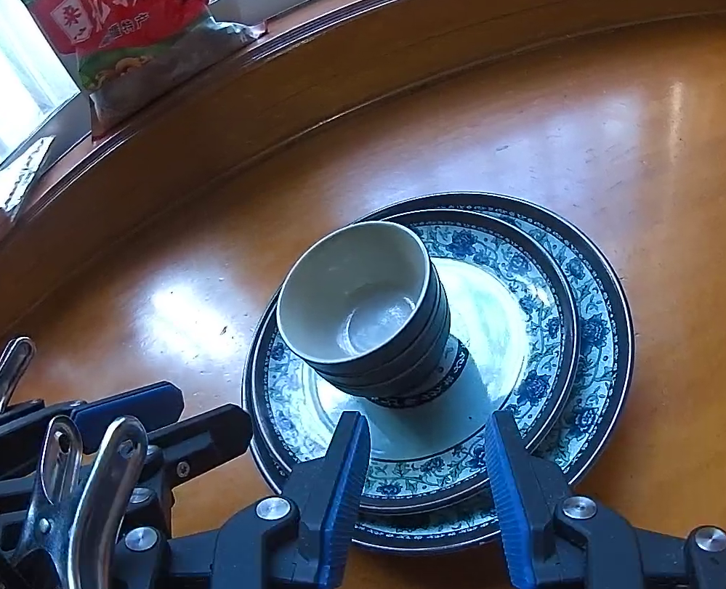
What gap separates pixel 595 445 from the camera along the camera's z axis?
0.405 ft

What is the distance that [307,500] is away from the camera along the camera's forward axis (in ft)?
0.27

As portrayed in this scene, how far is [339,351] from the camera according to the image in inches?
6.06

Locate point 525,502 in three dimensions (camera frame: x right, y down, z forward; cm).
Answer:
(3.0, 4.0, 7.5)

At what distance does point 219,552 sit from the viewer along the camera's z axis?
0.215 ft

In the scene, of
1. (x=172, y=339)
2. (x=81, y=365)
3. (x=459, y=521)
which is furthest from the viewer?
(x=81, y=365)

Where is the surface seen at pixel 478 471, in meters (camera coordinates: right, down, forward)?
(0.037, 0.059, 0.136)

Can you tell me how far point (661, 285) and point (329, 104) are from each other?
10.94 inches

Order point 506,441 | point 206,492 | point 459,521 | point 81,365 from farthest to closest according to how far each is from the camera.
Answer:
point 81,365 > point 206,492 > point 459,521 > point 506,441

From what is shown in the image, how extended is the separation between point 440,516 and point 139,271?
306 mm

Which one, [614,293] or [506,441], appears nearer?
[506,441]

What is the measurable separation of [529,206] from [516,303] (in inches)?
1.85

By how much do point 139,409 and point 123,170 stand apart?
26.8 centimetres

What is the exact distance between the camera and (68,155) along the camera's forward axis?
1.241 feet

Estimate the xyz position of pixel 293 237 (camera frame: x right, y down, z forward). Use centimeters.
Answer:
(-4.4, -3.6, 27.9)

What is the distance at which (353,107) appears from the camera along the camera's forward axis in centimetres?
34.4

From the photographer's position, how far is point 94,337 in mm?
316

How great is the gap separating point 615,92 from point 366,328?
249 millimetres

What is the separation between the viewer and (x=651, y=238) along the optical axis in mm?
183

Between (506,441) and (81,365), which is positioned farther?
(81,365)

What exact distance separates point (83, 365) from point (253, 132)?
0.23m

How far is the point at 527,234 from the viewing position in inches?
7.34

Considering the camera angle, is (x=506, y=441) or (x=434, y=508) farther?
(x=434, y=508)
